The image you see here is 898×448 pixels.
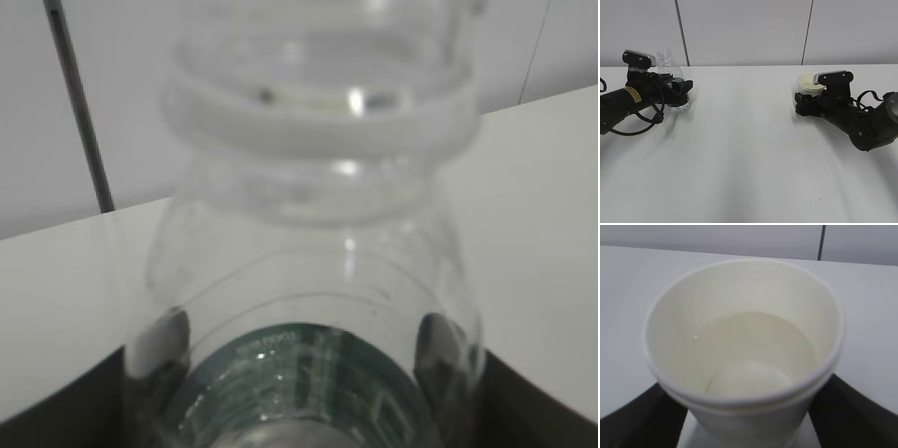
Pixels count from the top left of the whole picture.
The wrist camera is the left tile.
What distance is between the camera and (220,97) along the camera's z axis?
1.079ft

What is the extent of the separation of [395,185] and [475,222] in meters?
0.065

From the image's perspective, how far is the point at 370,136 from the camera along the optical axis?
0.381m

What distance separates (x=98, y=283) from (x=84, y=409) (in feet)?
0.675

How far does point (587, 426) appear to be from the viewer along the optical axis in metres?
0.072

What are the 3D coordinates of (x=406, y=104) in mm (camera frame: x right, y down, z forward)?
(92, -90, 399)

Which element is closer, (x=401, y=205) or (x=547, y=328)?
(x=547, y=328)

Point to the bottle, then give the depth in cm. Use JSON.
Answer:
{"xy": [318, 234], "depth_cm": 29.8}

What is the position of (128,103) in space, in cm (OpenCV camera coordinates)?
(-11.1, -6.8, 30.1)

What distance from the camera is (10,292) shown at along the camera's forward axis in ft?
0.847

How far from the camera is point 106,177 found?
0.320 meters

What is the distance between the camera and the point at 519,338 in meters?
0.232

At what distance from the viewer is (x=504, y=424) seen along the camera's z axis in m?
0.075

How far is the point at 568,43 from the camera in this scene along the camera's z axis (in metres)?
0.462

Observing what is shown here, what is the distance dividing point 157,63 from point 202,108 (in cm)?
4.4

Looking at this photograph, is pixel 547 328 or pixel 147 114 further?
pixel 147 114

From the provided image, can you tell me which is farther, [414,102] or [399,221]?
[414,102]

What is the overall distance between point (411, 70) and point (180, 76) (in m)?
0.199
